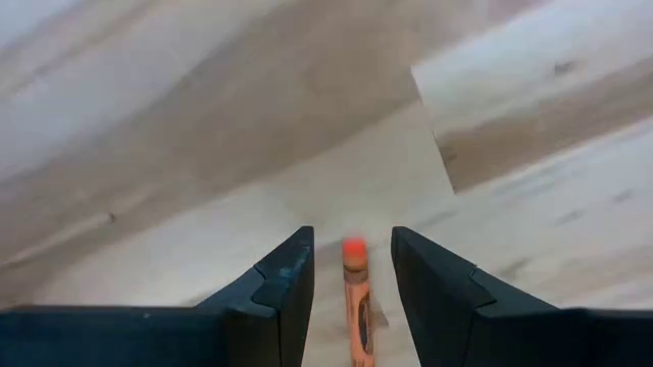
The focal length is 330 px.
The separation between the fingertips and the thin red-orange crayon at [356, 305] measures 2.8 centimeters.
